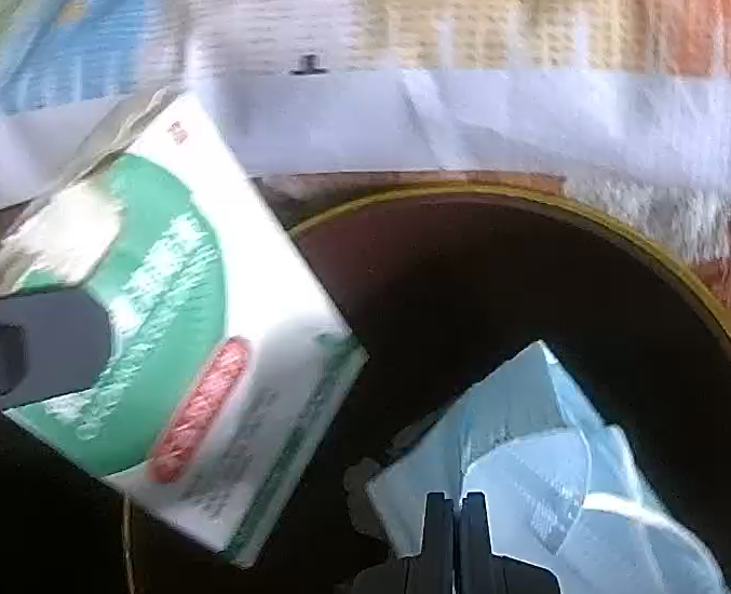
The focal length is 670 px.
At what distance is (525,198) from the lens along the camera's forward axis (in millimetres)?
228

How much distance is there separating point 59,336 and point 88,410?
20 mm

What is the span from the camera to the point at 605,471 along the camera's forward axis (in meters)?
0.11

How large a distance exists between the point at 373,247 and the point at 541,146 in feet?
0.29

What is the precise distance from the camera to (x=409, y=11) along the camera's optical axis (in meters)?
0.21

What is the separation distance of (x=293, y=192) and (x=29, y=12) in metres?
0.21

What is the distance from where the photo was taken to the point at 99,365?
0.12m

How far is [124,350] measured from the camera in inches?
5.02

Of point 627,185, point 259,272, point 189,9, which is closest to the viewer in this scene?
point 259,272

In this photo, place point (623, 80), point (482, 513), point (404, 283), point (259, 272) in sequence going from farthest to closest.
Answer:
point (404, 283) > point (623, 80) > point (259, 272) > point (482, 513)

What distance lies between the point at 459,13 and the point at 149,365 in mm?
149

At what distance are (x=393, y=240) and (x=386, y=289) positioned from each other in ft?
0.13

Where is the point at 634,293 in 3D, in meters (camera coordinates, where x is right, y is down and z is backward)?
(0.095, -0.002, -0.222)

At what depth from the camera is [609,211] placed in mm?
228

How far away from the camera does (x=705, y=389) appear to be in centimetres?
20.3

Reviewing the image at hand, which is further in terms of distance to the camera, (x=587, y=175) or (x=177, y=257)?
(x=587, y=175)

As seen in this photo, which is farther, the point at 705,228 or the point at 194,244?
the point at 705,228

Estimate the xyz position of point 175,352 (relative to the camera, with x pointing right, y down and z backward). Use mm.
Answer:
(-41, 11, -137)

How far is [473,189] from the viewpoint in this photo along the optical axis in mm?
236

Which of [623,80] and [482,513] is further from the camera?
[623,80]

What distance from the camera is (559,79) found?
19.8 cm

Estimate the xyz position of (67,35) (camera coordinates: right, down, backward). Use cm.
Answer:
(-14.9, -13.0, -28.6)

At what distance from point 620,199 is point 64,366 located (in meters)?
0.19
